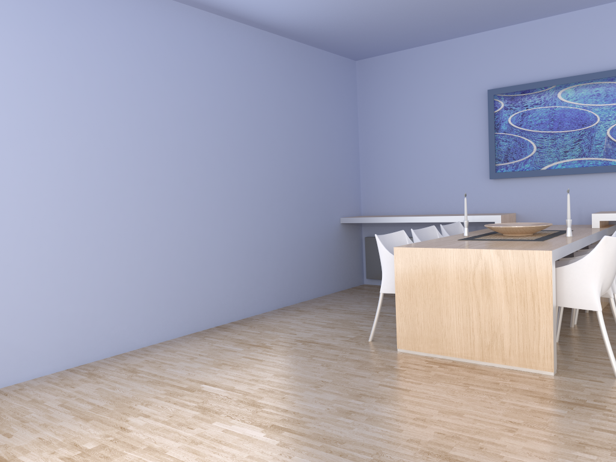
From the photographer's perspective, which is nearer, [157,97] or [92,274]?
[92,274]

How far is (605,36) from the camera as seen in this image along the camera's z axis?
4.79m

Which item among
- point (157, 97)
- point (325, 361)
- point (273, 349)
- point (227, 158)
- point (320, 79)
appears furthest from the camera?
point (320, 79)

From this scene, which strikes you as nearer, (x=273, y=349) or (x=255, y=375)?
(x=255, y=375)

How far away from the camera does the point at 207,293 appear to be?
4545 millimetres

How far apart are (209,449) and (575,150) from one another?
4.27m

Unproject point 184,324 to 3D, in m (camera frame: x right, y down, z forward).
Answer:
(-1.00, 0.76, 4.36)

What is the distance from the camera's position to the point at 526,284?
3.10 m

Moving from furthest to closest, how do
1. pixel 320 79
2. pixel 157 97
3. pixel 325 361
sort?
1. pixel 320 79
2. pixel 157 97
3. pixel 325 361

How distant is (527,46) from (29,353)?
502cm

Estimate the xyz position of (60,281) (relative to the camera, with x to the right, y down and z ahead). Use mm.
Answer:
(-1640, 333, 3534)

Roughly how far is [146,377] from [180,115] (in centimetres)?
210

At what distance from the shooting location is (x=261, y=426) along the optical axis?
253 centimetres

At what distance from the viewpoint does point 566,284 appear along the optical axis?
3.11 meters

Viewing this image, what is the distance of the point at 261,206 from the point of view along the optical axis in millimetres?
5077

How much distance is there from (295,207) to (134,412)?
306cm

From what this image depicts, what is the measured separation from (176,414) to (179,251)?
1.80 m

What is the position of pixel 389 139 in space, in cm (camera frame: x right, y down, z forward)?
(95, -107, 619)

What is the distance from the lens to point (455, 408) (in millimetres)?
2648

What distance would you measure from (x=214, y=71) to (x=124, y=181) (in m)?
1.34

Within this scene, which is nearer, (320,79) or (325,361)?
(325,361)

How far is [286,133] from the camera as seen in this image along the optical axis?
5.36 meters

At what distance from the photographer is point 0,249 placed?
10.6 ft
